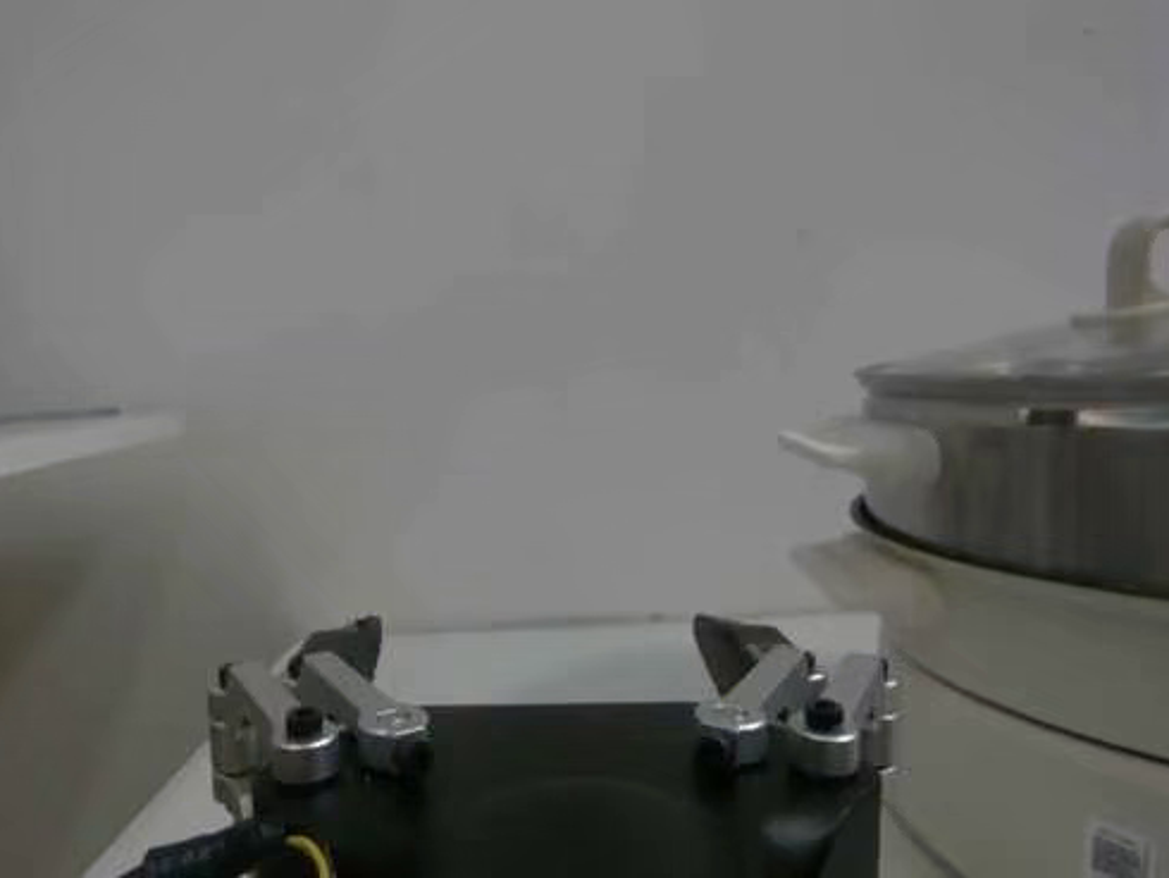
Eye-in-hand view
### Next: overall length of the handle located at column 881, row 449. Give it in inches.
2.7

